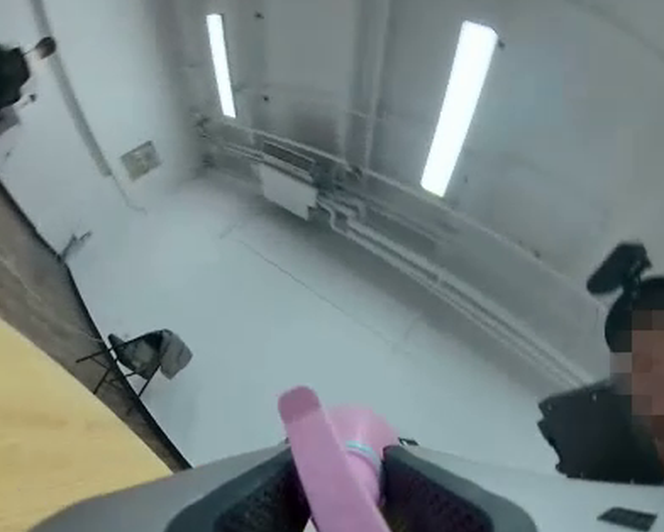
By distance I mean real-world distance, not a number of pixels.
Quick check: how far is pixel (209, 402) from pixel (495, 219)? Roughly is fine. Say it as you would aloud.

thirteen feet

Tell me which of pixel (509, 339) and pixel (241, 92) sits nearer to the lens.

pixel (509, 339)

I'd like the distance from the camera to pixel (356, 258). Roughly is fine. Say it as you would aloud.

twelve feet

